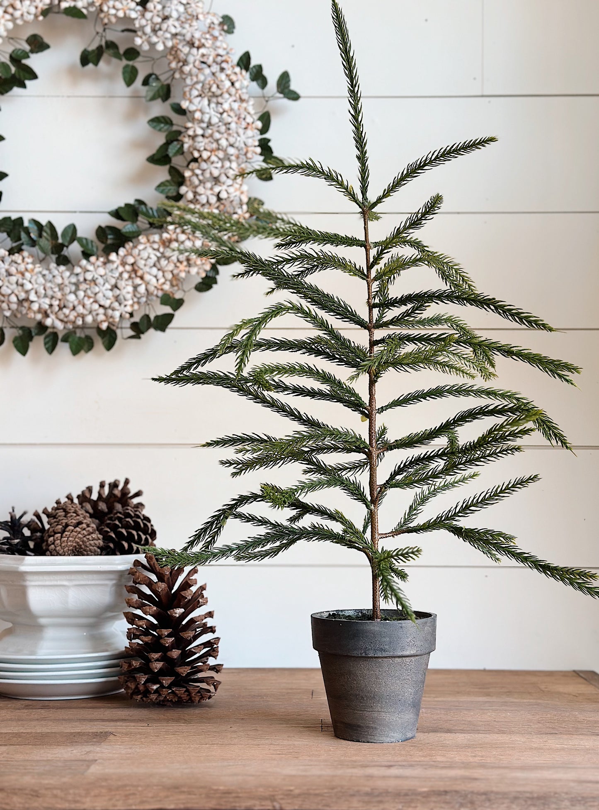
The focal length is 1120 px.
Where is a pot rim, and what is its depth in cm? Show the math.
Location: (363, 622)
Edge pixels: (311, 616), (436, 616)
Apparent size = 436 - 311 = 125 px
True size ≈ 12.1 cm
Distance = focal length · true size / apparent size = 1120 · 12.1 / 125 = 108.4 cm
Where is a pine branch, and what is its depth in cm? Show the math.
Location: (483, 395)
Edge pixels: (381, 406), (566, 436)
Apparent size = √((566 - 381)² + (436 - 406)²) = 187 px
True size ≈ 17.4 cm
Distance = focal length · true size / apparent size = 1120 · 17.4 / 187 = 104.2 cm
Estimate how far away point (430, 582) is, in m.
1.353
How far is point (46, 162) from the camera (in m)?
1.387
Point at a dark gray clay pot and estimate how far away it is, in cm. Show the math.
Location: (373, 672)
Edge pixels: (363, 610), (383, 741)
Apparent size = √((383 - 363)² + (741 - 610)²) = 133 px
True size ≈ 12.1 cm
Distance = focal length · true size / apparent size = 1120 · 12.1 / 133 = 101.9 cm
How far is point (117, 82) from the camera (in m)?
1.383
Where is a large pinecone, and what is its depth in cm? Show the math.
Location: (168, 637)
Edge pixels: (150, 554), (175, 701)
Apparent size = √((175 - 150)² + (701 - 554)²) = 149 px
True size ≈ 15.4 cm
Distance = focal length · true size / apparent size = 1120 · 15.4 / 149 = 115.8 cm
